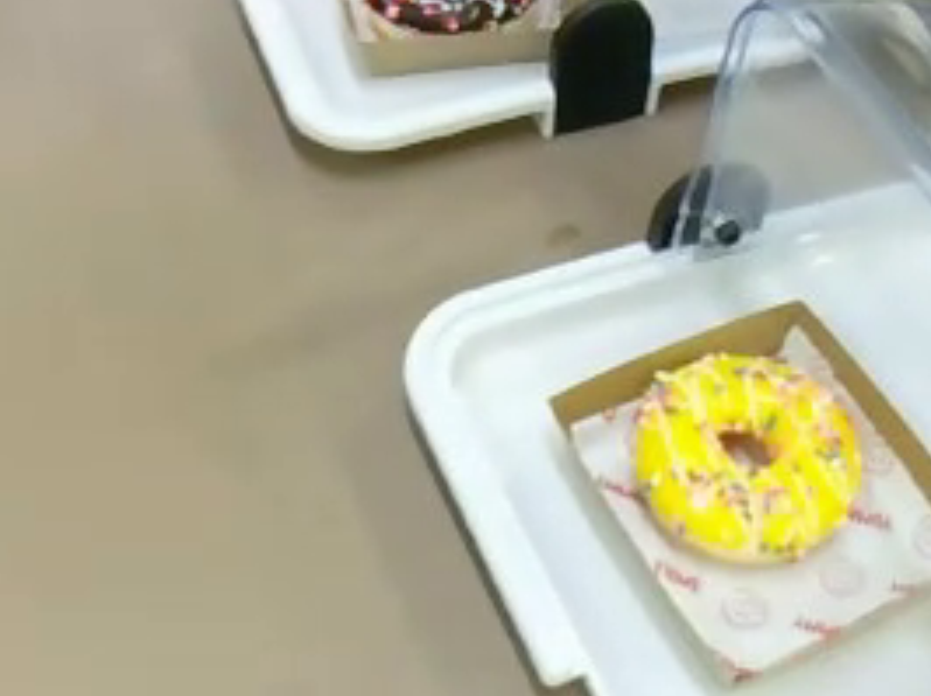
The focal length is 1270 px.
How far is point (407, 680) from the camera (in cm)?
47.4
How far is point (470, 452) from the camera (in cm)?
49.8
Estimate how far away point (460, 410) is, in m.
0.508
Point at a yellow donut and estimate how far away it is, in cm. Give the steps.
Position in the image: (747, 459)
Opposite edges: (638, 458), (859, 458)
Span in the image = 859 - 638 = 221 px
True span: about 9.1 cm
Depth = focal length * true span / span in the image = 1270 * 9.1 / 221 = 52.3 cm
